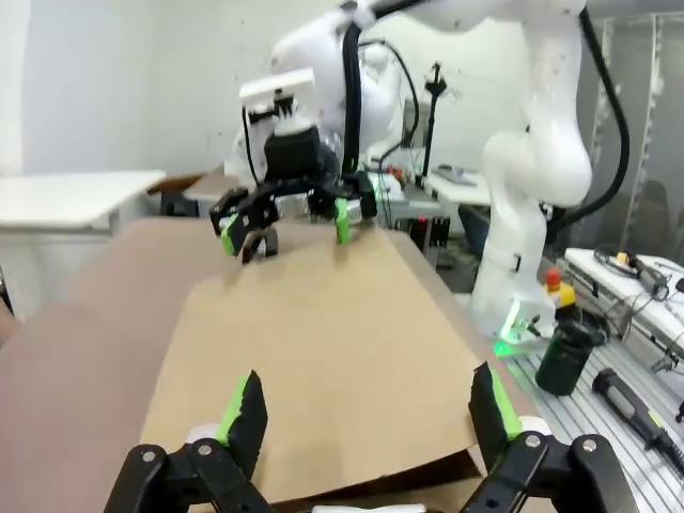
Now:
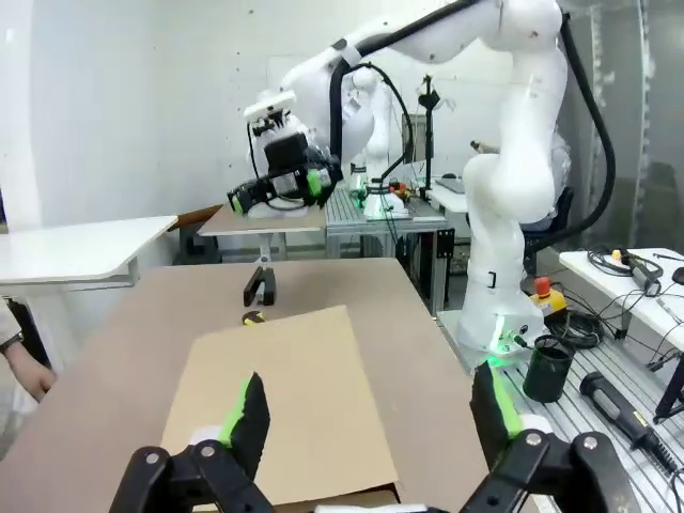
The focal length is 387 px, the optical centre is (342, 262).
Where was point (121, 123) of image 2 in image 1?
[116, 78]
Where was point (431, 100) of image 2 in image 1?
[437, 89]
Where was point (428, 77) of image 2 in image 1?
[436, 65]
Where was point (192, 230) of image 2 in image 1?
[175, 194]
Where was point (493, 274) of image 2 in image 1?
[517, 256]
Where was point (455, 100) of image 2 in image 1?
[460, 92]
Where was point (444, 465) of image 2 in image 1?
hidden
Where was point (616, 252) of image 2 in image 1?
[621, 255]
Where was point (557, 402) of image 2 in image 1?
[570, 396]
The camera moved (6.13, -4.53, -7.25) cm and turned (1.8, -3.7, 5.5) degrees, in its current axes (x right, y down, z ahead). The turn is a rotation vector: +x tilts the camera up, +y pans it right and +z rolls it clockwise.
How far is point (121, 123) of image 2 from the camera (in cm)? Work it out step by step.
Same point in image 1: (116, 78)
Lens distortion: too large to triangulate
Estimated depth ≈ 214.8 cm
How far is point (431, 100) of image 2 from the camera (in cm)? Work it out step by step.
Same point in image 1: (437, 89)
Lens distortion: too large to triangulate
Estimated depth ≈ 196.7 cm
